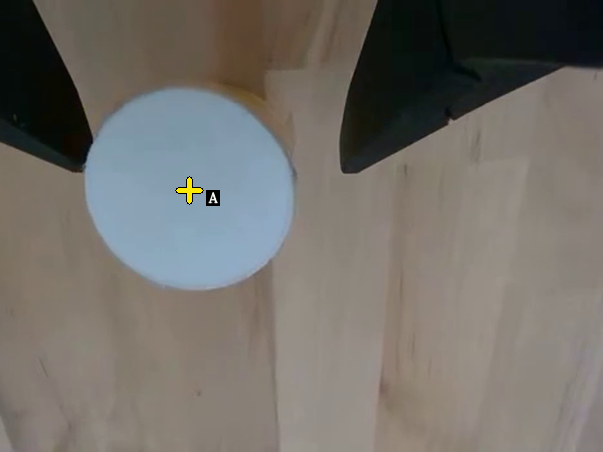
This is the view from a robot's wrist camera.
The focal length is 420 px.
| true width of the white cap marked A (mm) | 43 |
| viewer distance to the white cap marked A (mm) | 86 |
